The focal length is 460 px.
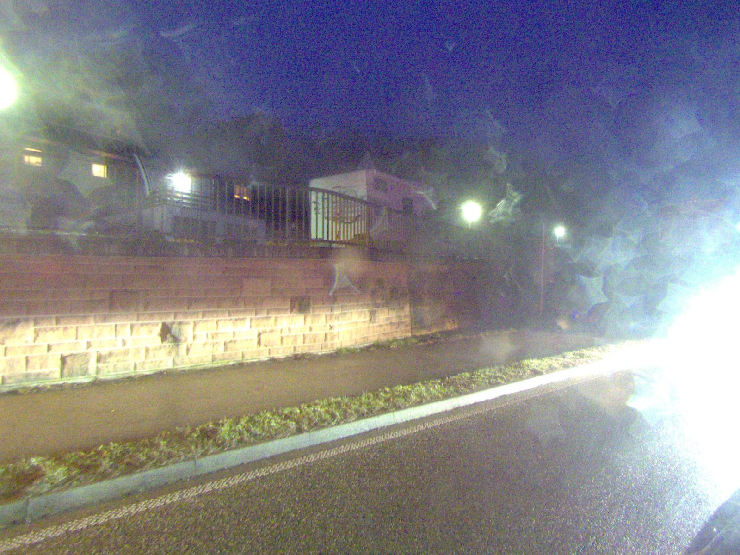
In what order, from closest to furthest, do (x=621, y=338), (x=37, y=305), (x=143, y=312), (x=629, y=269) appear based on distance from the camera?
(x=37, y=305), (x=143, y=312), (x=621, y=338), (x=629, y=269)

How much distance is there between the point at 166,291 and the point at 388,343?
429 cm

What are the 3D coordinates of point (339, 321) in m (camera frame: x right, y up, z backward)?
(-0.54, -0.74, -8.11)

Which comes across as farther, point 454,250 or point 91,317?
point 454,250

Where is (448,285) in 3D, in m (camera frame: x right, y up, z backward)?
(2.19, -0.22, -12.75)

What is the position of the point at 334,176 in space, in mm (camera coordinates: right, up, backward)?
(-1098, 3011, -14218)

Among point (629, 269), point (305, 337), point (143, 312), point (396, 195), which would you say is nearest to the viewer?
point (143, 312)

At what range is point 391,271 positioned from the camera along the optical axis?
993cm

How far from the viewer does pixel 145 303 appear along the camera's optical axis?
6.13 m

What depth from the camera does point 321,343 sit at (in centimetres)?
783

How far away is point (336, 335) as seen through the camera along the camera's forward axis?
8035mm

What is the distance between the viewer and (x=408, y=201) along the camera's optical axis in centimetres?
1584

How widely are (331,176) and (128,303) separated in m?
9.10

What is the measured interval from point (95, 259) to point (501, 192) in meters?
66.1

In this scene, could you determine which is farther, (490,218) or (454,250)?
(490,218)

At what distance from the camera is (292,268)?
7.52 metres

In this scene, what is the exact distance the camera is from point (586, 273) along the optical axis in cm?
3712

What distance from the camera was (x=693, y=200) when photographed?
2397 cm

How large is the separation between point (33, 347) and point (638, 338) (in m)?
10.8

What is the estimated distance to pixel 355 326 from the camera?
859 centimetres

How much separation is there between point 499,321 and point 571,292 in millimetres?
16815

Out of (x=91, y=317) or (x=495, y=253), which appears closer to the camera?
(x=91, y=317)

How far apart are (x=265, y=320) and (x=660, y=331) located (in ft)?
31.6
